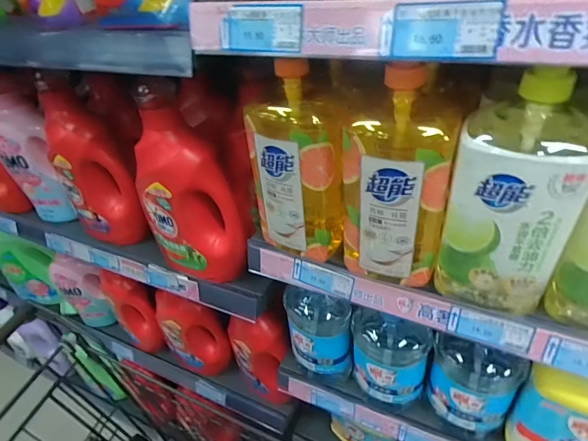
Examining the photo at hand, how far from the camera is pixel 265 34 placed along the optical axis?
34.5 cm

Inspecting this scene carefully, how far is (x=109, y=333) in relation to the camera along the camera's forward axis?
107.3 cm

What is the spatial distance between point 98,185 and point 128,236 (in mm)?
106

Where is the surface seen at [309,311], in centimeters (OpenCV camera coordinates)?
(2.6, 15.5, 66.5)

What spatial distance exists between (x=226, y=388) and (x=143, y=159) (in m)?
0.642

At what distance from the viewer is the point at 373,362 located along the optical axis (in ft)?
1.986

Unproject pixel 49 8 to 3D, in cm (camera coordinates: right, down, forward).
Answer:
(-28.3, -24.5, 45.3)

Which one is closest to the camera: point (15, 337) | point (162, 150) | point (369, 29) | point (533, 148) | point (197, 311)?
point (369, 29)

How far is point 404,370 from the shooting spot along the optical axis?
595 mm

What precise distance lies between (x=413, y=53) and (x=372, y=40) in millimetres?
34

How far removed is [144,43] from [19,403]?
680 millimetres

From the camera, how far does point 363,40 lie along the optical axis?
1.017 ft

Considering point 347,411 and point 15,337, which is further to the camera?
point 15,337

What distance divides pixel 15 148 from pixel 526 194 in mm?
811

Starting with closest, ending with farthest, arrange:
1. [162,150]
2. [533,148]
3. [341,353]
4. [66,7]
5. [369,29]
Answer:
[369,29], [533,148], [66,7], [162,150], [341,353]

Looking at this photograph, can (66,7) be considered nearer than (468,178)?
No

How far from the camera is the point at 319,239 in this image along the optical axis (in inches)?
19.12

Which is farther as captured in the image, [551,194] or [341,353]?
[341,353]

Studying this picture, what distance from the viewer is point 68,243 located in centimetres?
77.8

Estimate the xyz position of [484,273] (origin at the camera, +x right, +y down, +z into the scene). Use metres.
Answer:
(0.190, 0.053, 0.390)

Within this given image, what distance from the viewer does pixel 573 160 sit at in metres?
0.302

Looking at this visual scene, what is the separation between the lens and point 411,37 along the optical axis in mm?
295

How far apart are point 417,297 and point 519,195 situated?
0.180 m
